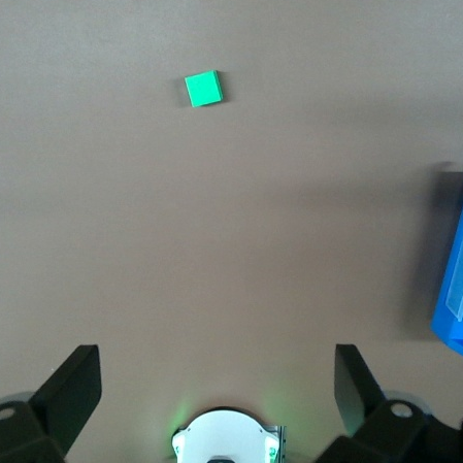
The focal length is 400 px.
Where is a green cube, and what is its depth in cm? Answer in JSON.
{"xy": [204, 89], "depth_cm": 46.1}
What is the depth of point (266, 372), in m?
0.645
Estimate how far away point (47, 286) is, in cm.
60.1
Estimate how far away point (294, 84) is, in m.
0.484
